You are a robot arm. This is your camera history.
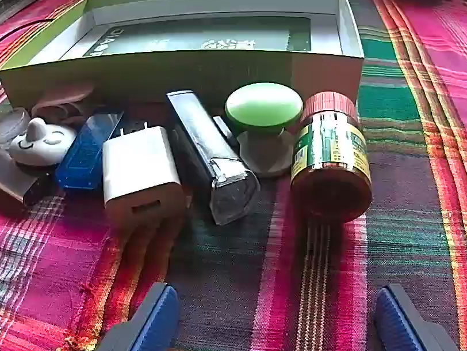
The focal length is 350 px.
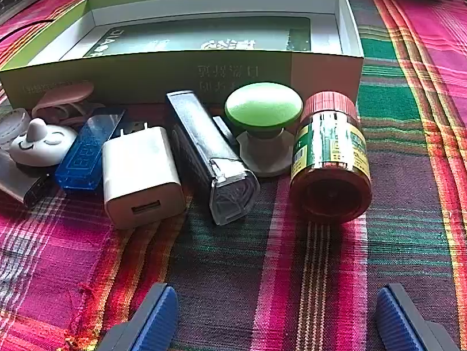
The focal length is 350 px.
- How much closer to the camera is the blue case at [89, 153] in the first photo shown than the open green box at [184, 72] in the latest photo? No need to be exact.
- 3 centimetres
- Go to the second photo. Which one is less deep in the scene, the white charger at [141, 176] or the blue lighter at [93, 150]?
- the white charger
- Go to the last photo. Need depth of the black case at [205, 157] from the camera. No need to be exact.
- 13 centimetres
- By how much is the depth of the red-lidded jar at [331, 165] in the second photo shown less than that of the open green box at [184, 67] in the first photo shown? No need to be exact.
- 5 centimetres
